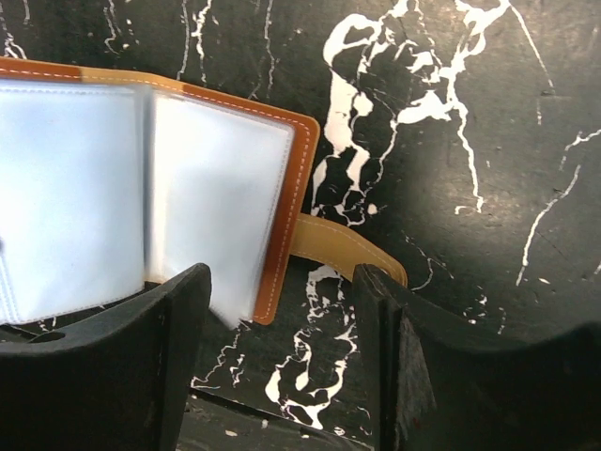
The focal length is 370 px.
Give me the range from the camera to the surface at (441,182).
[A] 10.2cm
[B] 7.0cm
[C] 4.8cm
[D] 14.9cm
[D]

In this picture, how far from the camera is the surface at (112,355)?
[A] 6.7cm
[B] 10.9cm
[A]

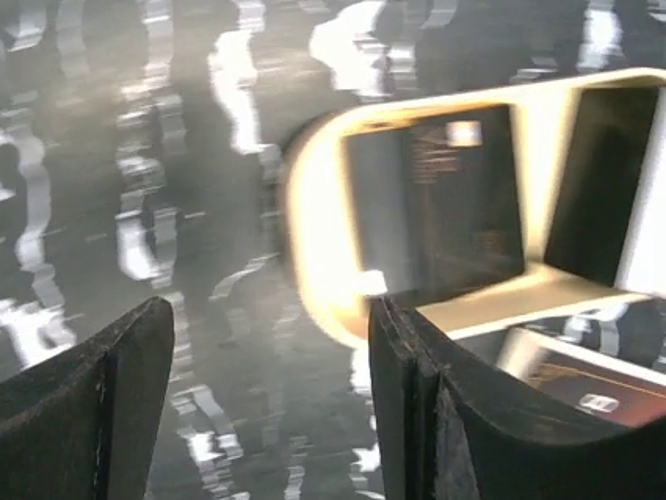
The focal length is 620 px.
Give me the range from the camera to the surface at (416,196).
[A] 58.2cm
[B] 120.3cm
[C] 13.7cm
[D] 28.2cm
[D]

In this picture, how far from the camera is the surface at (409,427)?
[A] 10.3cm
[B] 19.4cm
[A]

